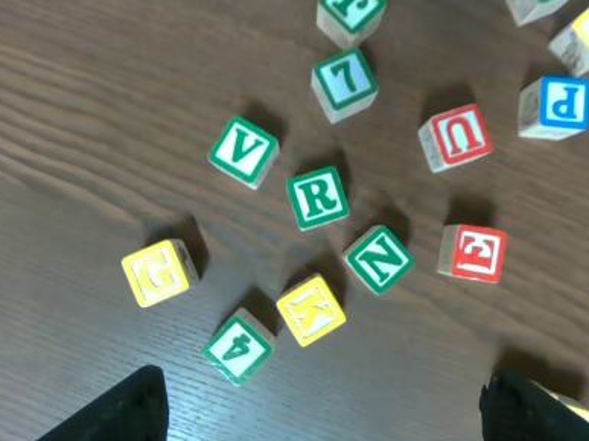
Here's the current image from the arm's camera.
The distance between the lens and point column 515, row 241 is 30.9 centimeters.
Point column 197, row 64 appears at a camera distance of 31.7 centimeters.
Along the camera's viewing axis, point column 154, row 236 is 31.3 centimeters out.
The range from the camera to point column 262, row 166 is 28.3 centimeters.
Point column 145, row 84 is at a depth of 31.7 centimeters.
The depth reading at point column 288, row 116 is 31.5 centimeters.
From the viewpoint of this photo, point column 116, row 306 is 31.1 centimeters away.
